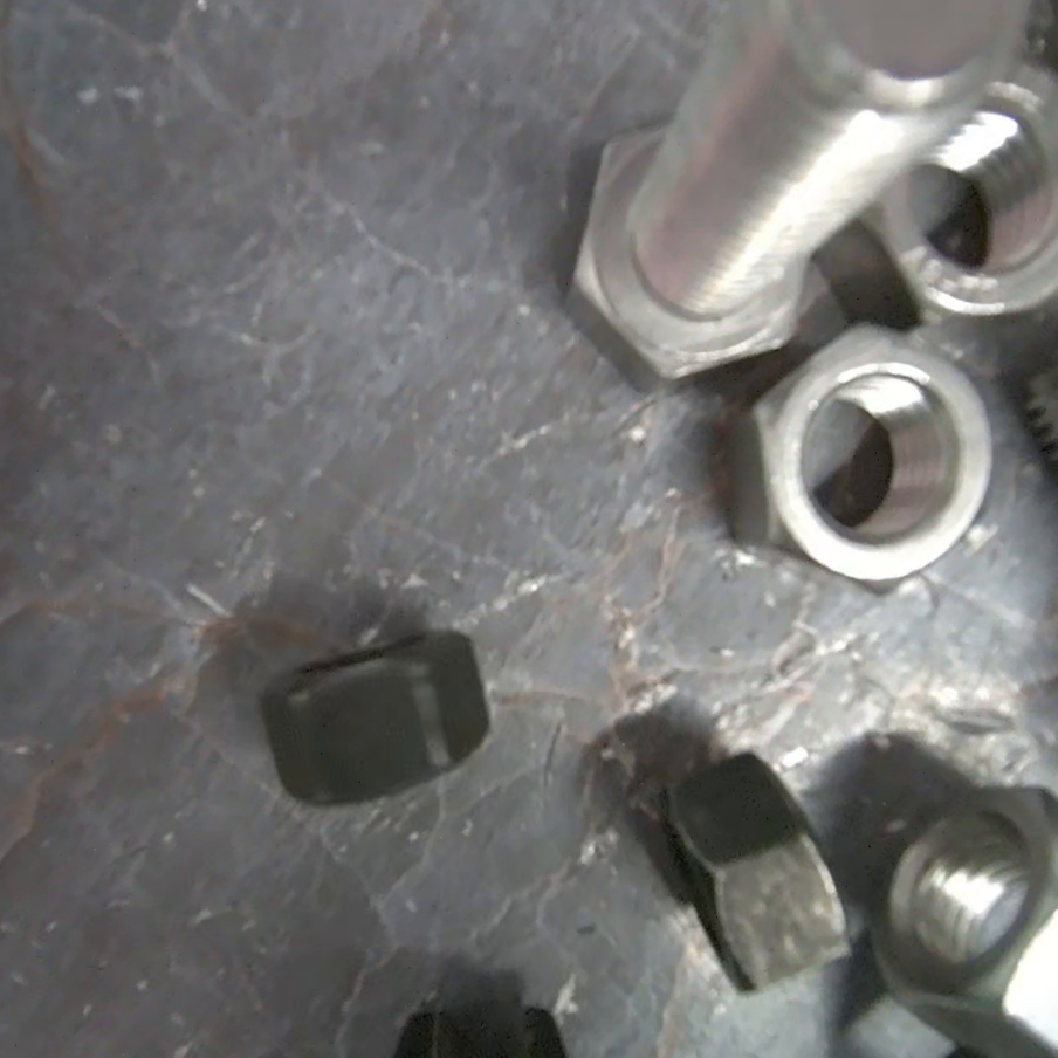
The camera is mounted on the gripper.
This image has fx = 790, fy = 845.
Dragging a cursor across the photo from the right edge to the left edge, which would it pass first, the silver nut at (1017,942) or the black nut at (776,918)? the silver nut
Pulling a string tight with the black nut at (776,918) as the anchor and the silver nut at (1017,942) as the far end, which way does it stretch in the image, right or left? right
